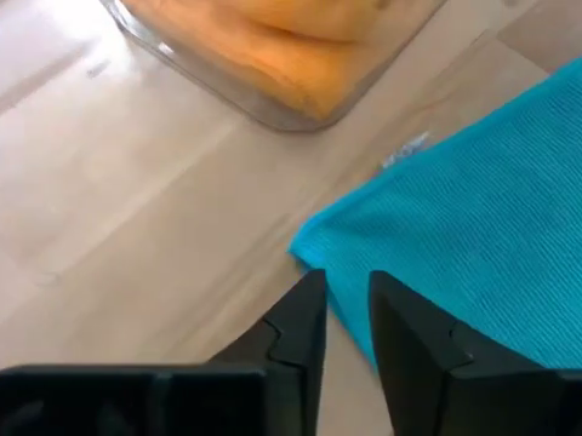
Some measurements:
Quick one: depth of pixel <410, 245>?
Answer:
0.157 m
Quick one: depth of pixel <481, 328>?
Answer:
0.144 m
Quick one: depth of pixel <315, 314>?
Answer:
0.077 m
Quick one: depth of pixel <374, 118>?
Answer:
0.185 m
Quick one: depth of pixel <107, 217>?
Answer:
0.178 m
Quick one: depth of pixel <243, 310>?
Answer:
0.159 m
